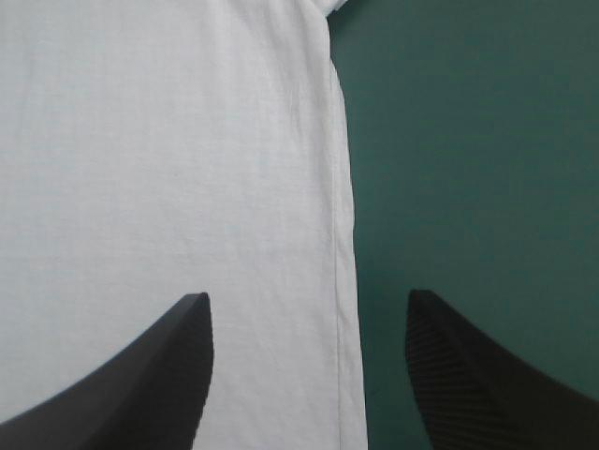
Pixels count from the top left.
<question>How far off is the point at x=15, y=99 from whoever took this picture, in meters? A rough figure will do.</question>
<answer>0.35 meters</answer>
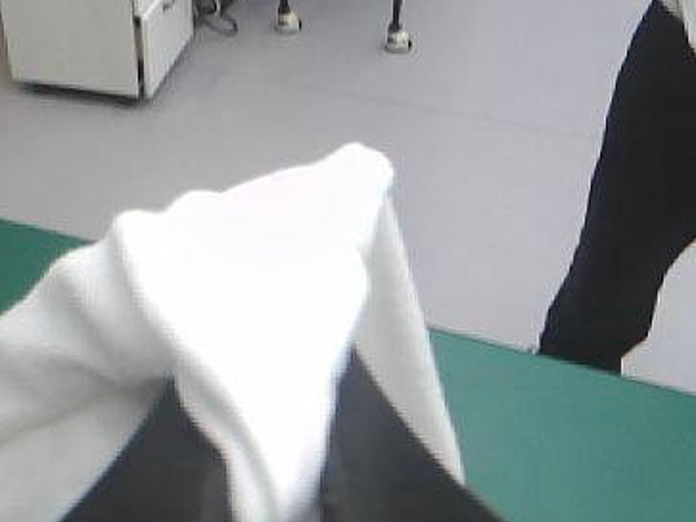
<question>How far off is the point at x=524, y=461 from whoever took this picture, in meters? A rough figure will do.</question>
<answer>0.76 meters</answer>
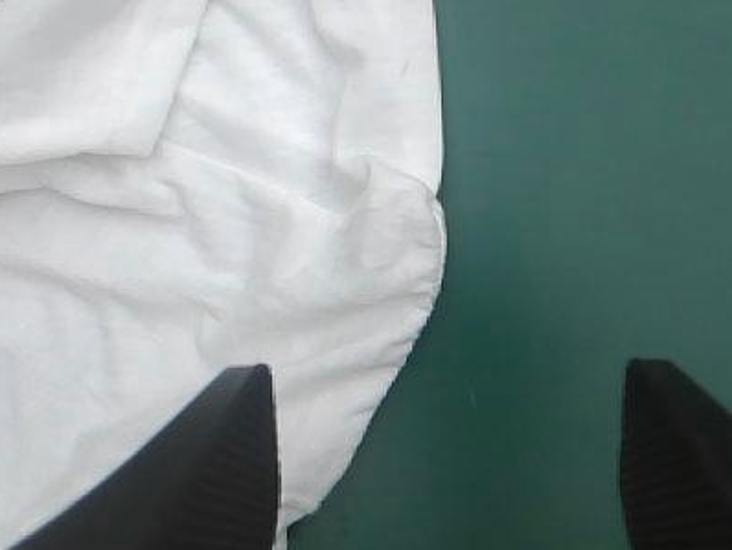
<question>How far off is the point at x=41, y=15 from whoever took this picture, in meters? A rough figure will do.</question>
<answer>0.31 meters</answer>
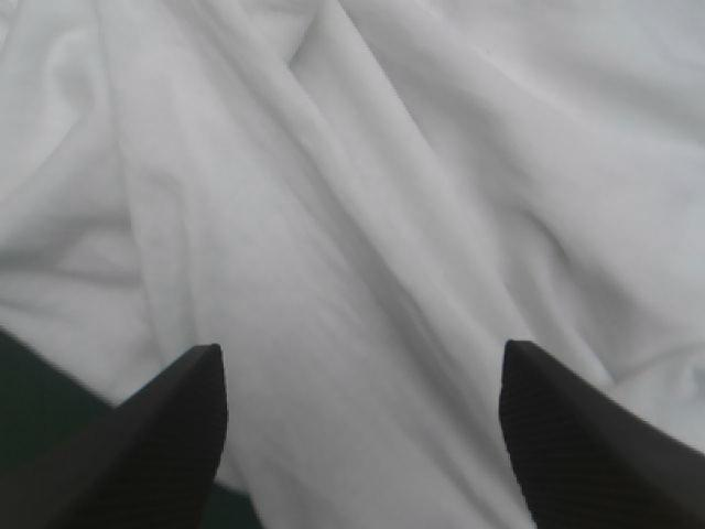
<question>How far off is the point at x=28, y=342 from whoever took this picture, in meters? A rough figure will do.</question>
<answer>0.19 meters</answer>
